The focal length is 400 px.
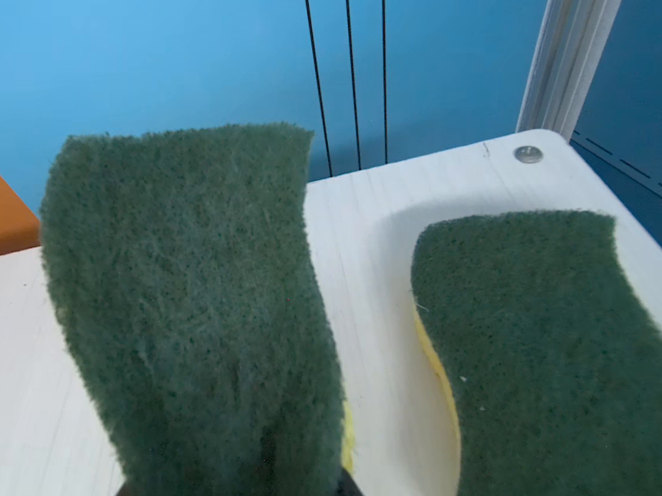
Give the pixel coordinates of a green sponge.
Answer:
[182, 299]

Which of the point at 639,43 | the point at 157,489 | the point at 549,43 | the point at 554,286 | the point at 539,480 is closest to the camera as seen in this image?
the point at 157,489

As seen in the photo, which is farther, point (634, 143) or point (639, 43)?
point (634, 143)

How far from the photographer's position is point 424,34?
1.433 feet

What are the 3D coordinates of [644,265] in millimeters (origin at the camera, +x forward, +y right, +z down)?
(190, 121, 7)

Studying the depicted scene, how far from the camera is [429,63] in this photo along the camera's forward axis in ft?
1.514

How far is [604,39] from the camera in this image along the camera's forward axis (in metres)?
0.484

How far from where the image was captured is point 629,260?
19.3 centimetres

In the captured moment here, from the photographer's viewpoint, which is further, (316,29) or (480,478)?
(316,29)

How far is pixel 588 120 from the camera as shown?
1.763 ft

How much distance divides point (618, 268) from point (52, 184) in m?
0.177

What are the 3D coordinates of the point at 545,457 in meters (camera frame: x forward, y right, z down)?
(0.125, 0.058, 0.055)

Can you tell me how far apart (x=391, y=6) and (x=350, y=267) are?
29.9 centimetres

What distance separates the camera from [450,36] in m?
0.452

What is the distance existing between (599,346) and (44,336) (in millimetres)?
252

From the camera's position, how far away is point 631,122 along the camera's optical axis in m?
0.495

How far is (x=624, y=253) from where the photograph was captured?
0.195 metres

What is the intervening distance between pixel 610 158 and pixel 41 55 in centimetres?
59.5
